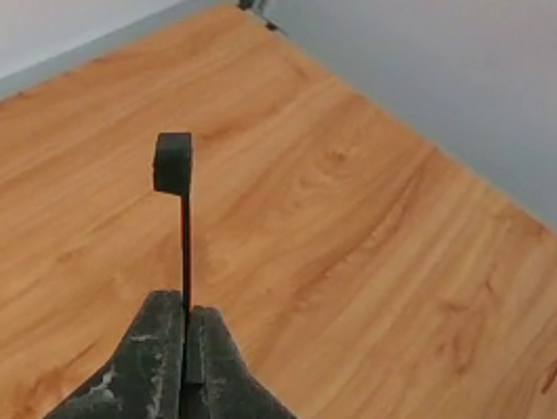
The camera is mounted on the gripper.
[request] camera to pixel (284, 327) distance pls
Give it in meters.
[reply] 0.416 meters
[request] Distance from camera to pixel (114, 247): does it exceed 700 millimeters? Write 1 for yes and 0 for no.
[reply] 0
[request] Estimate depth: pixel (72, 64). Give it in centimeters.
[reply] 49.8 centimeters
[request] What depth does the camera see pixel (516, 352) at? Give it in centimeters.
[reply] 47.6 centimeters
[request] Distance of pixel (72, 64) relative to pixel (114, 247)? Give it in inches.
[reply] 5.9 inches
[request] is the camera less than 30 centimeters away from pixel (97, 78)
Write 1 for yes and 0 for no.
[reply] 0
